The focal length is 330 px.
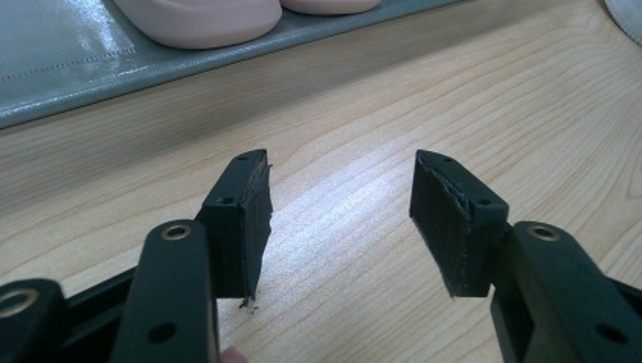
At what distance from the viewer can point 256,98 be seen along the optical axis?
187mm

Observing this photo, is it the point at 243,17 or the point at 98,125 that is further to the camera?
the point at 243,17

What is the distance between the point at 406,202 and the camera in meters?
0.17

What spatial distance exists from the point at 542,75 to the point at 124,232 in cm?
30.6

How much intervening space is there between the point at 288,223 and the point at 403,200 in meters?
0.06

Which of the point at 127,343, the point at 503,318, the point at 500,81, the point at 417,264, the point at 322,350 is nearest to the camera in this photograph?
the point at 127,343

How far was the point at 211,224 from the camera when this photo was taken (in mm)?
78

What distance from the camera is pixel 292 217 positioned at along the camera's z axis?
153 millimetres

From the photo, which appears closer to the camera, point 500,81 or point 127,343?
point 127,343

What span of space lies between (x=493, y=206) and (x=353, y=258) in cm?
8.2

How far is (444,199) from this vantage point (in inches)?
3.50

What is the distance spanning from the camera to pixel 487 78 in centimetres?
24.4

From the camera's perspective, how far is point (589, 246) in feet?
0.59

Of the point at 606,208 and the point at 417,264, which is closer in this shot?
the point at 417,264

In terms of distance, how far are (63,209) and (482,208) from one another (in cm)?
15.4

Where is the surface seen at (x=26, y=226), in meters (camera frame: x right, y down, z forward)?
(-0.116, 0.018, 0.128)

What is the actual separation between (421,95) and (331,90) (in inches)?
2.44

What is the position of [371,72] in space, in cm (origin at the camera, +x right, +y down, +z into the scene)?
(3.4, -7.3, 22.0)

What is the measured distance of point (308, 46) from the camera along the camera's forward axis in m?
0.22

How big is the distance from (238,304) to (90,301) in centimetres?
7.0

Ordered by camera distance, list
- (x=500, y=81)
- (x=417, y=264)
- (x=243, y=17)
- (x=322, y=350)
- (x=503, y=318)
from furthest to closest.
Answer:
(x=500, y=81) → (x=243, y=17) → (x=417, y=264) → (x=322, y=350) → (x=503, y=318)

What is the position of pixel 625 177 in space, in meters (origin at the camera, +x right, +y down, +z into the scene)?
(0.201, -0.003, 0.217)

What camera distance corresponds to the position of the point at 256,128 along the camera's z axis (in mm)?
176
